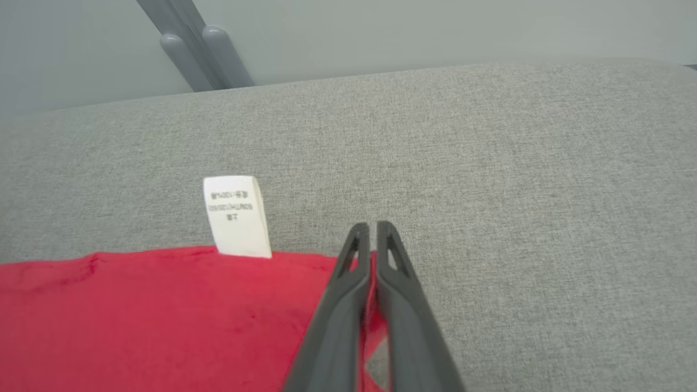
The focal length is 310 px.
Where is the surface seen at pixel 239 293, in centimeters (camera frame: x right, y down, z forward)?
(-5.5, 4.9, 15.5)

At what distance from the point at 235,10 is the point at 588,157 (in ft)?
1.64

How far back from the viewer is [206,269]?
0.16 meters

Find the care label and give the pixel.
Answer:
(236,216)

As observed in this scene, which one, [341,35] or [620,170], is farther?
[341,35]

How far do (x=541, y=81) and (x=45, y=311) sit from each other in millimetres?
347

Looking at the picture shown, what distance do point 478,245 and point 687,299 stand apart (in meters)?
0.11

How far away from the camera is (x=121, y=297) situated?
0.528ft

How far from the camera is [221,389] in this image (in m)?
0.14

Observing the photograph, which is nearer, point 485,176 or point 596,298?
point 596,298

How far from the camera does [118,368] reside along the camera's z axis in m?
0.14

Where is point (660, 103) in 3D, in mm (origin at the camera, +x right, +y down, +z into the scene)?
(230, -69, 211)

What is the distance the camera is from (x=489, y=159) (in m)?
0.19

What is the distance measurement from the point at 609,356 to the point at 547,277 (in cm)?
4.5

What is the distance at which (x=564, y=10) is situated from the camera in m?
0.46

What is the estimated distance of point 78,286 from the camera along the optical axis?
167mm

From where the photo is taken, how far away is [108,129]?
9.19 inches
